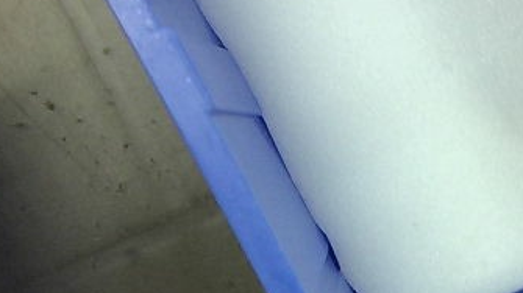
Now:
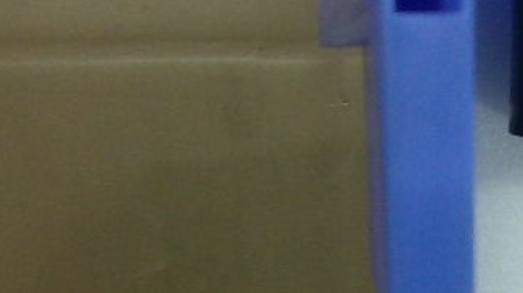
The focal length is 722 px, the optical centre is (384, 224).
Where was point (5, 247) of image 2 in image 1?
out of view
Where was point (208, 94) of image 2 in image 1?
out of view
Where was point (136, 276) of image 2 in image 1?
out of view
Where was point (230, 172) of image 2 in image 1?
out of view
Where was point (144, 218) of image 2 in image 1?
out of view
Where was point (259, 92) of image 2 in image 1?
out of view
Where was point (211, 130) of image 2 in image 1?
out of view
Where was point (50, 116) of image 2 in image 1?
out of view
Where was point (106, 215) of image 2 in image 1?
out of view
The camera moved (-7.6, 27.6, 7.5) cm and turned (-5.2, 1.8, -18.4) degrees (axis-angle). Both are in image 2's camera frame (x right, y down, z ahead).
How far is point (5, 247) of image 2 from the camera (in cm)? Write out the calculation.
Match in image 1: out of view, so can't triangulate
Depth by eye: about 37.1 cm
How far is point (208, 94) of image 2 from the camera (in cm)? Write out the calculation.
Match in image 1: out of view, so can't triangulate
Depth by eye: about 35.3 cm
